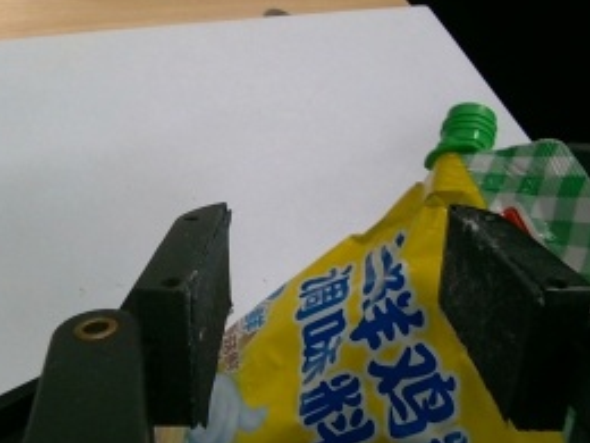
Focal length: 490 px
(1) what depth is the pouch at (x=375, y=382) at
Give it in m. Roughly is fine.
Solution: 0.13 metres
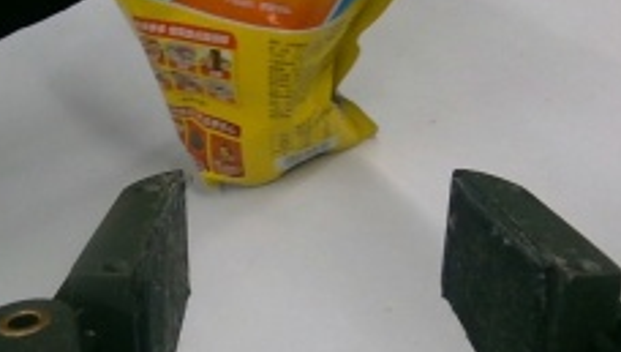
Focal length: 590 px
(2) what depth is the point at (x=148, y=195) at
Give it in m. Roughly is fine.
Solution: 0.09 metres
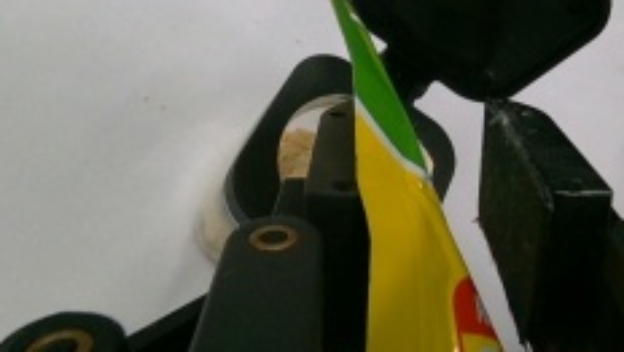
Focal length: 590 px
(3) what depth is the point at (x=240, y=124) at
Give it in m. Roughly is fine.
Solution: 0.29 metres
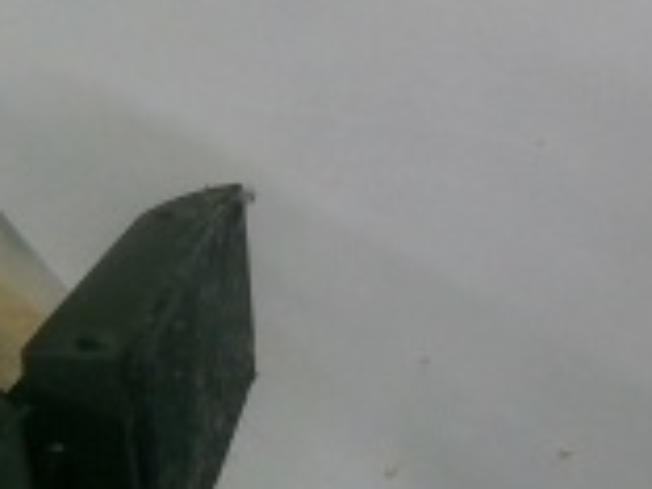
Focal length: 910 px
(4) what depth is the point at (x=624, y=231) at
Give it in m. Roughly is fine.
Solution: 0.20 metres
